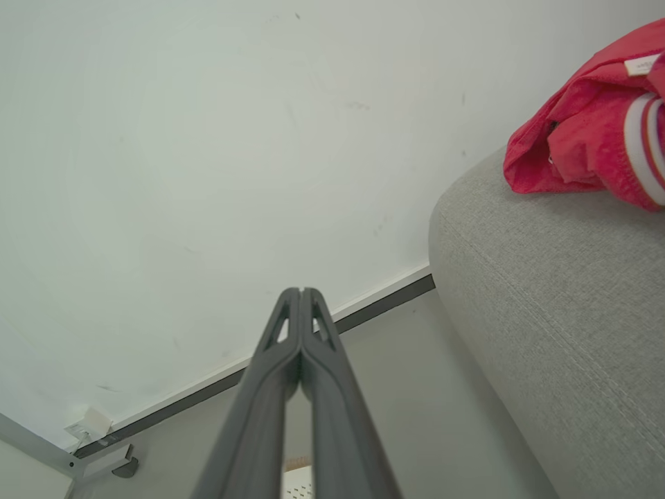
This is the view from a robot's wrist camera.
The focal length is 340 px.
- distance camera the point at (564, 88)
[cm] Just the number.
= 25.8
- Guess how far the point at (146, 102) is from the lens. [cm] Just the number.
= 55.6
- In three-dimensional space, how far apart are the point at (605, 23) and the point at (564, 88)? [cm] Just the number.
= 48.4
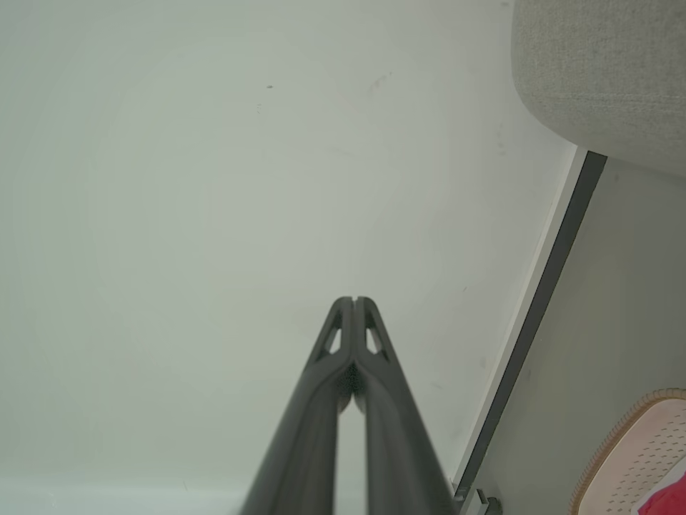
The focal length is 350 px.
- distance camera the point at (642, 415)
[cm] Just the number.
= 35.5
- Guess how far the point at (629, 226) is from the lens. [cm] Just the number.
= 55.8
- In three-dimensional space, how far apart are the point at (528, 485) and the point at (642, 415)? [cm] Just the number.
= 52.9
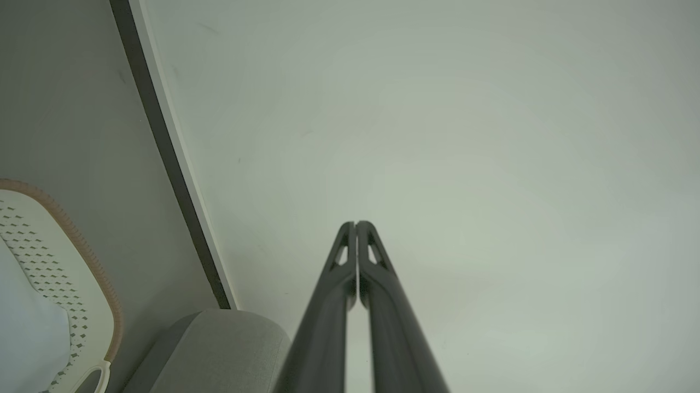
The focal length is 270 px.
- distance camera the point at (438, 293)
[cm] Just the number.
= 87.2
- Guess how far the point at (356, 192) is from the lens. [cm] Just the number.
= 69.2
- In three-dimensional space, how far apart are the point at (535, 76) and the point at (280, 75)? [cm] Just the number.
= 52.5
